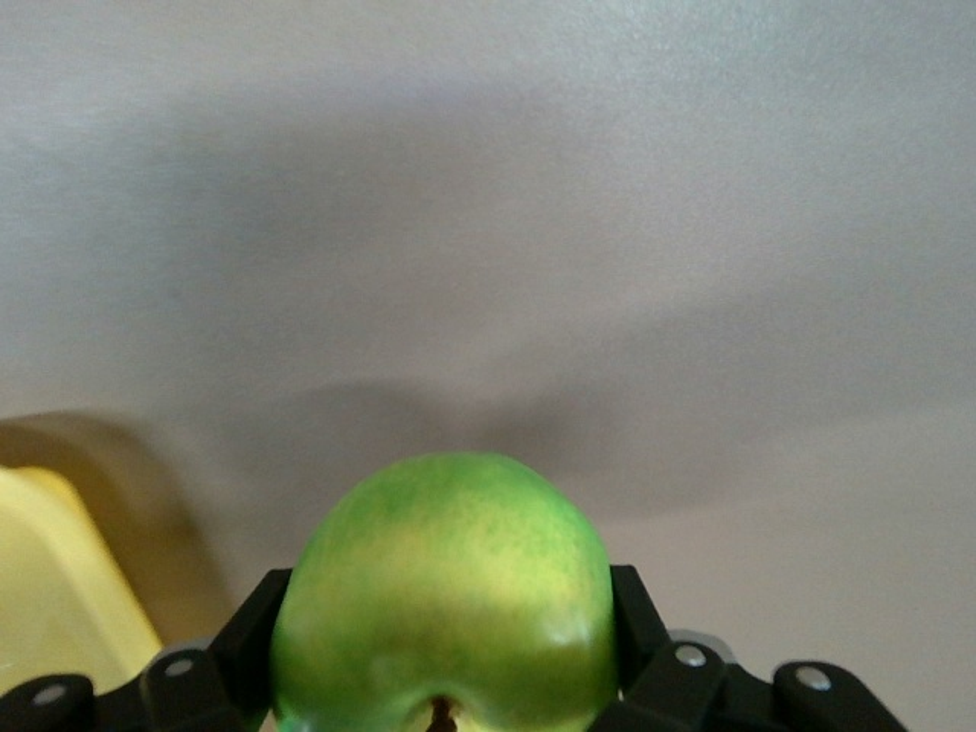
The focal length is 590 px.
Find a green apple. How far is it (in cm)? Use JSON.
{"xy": [449, 603], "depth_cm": 10.9}
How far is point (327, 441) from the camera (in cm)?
22.2
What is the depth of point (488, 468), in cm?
13.8
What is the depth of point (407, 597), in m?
0.11
